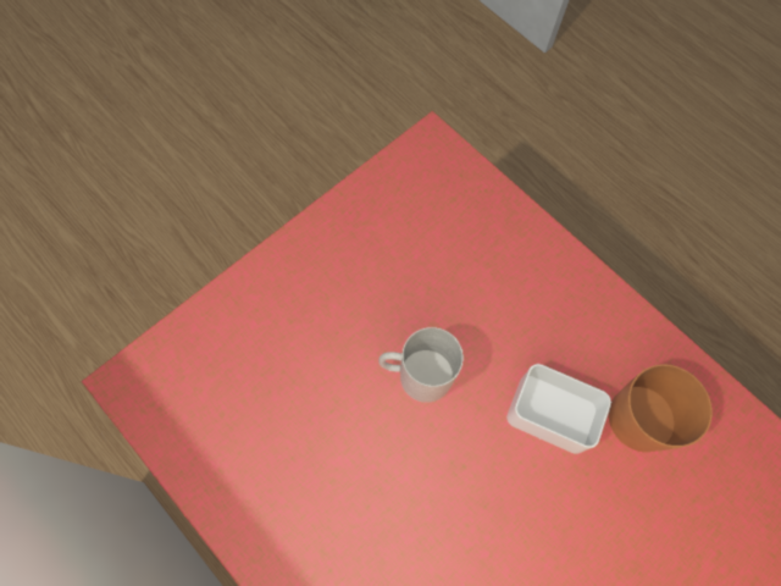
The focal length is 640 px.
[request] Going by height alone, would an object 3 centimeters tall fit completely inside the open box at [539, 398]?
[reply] Yep.
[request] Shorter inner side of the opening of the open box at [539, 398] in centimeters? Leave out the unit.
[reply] 8
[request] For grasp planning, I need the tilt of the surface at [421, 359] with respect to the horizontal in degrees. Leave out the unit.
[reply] 1
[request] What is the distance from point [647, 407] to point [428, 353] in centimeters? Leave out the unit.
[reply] 33
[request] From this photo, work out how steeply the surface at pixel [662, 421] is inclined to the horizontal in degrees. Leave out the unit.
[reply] 0
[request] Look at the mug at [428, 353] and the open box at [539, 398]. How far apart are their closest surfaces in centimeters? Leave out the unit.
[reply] 9
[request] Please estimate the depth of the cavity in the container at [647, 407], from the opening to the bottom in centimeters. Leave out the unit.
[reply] 10
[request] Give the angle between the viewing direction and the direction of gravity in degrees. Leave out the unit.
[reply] 22
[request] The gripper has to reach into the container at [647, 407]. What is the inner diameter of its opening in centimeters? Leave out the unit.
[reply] 11
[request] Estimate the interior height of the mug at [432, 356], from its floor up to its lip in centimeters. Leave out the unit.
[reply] 10
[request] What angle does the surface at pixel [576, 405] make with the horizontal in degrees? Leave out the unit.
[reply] 0
